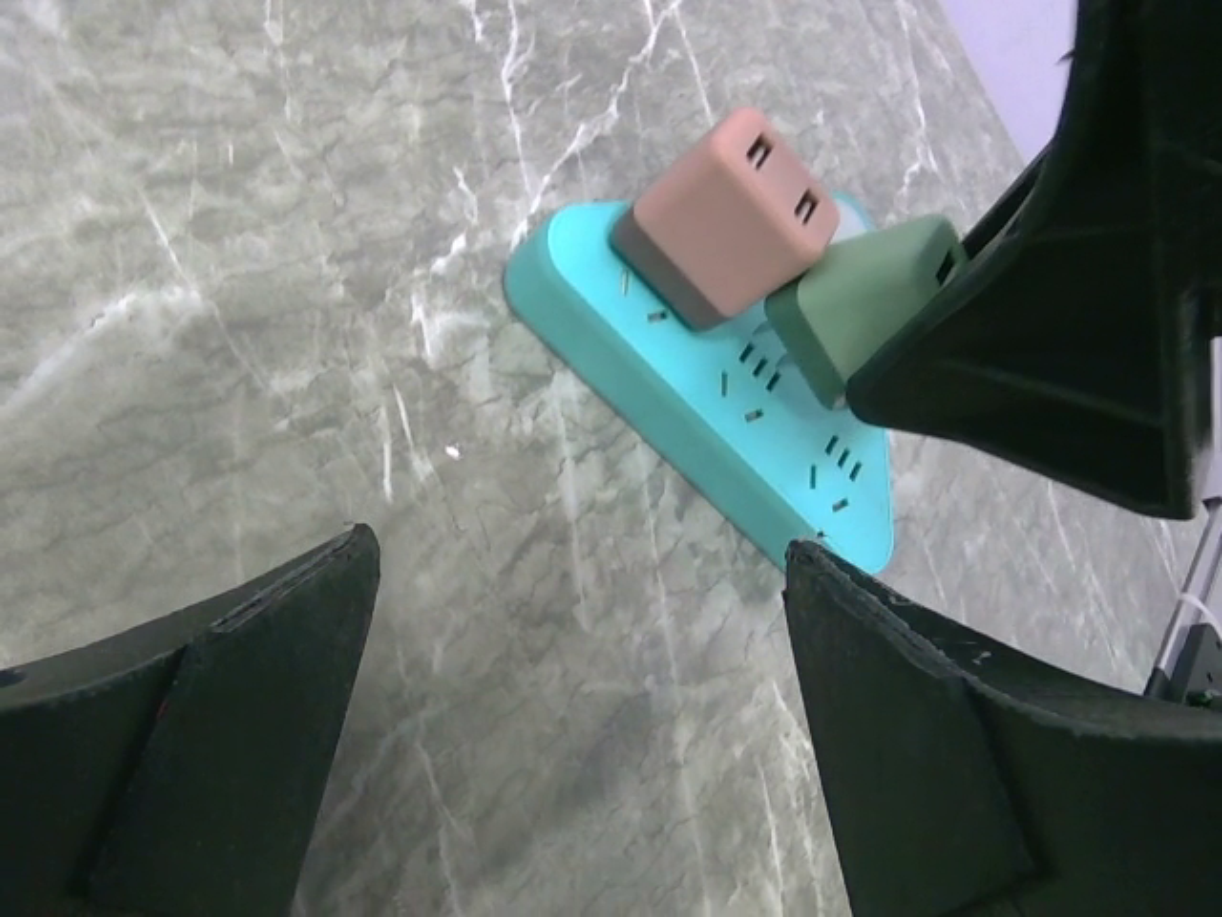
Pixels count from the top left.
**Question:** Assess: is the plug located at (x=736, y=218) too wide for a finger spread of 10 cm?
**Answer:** no

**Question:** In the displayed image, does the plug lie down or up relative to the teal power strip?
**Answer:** up

